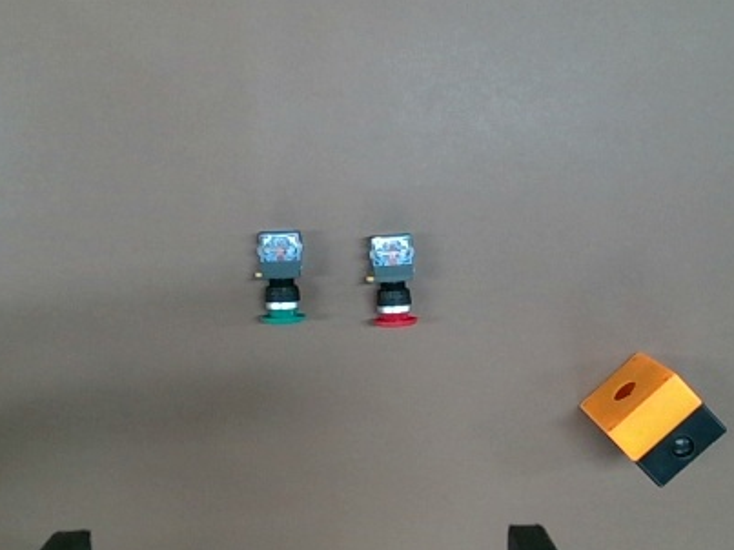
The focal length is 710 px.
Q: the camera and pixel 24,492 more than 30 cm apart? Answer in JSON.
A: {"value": true}
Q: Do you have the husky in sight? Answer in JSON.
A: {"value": false}
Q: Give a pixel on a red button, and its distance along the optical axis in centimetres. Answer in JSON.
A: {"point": [392, 283], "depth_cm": 59.4}
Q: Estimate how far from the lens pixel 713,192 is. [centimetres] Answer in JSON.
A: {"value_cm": 61.1}
